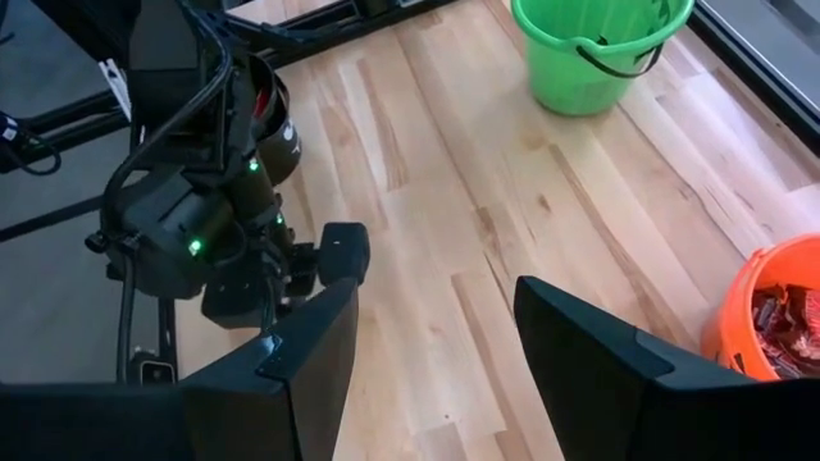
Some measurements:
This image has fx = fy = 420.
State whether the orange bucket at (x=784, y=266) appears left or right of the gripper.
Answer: right
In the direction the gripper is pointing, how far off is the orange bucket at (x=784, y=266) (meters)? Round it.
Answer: 0.19
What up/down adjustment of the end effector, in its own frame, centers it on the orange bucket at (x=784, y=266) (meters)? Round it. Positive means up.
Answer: -0.08
